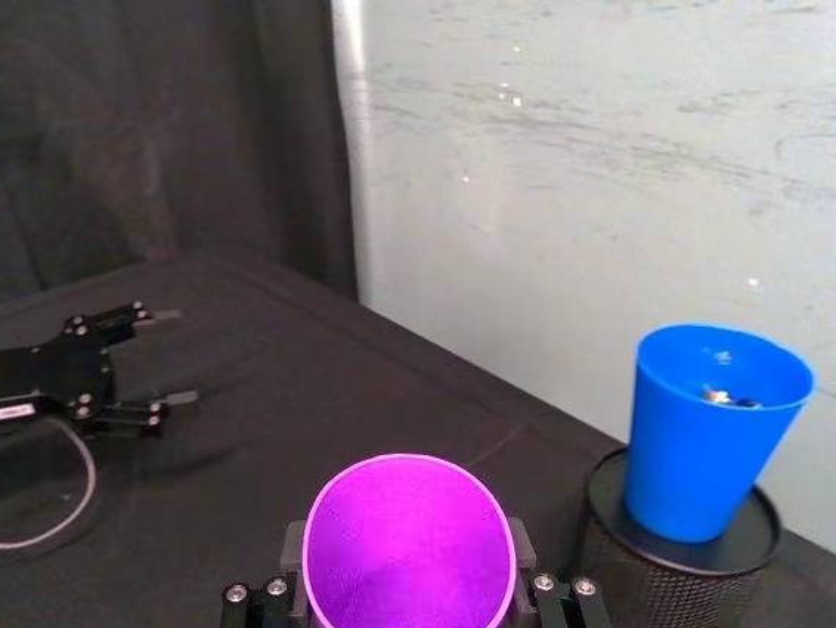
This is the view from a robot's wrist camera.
Prompt: Can you see whether the purple cup at (411, 569) or the blue cup at (699, 451) is farther from the camera?
Response: The blue cup.

Prompt: Tell me the actual length of the blue cup at (699, 451). In m, please.
Response: 0.091m.

